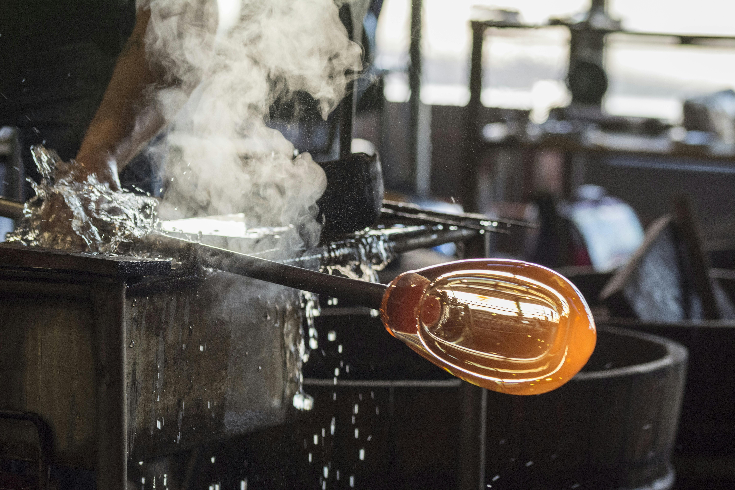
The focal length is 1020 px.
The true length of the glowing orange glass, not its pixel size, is 224 millimeters.
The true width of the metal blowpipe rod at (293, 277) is 23 millimeters.
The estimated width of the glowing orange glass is 133 millimeters.
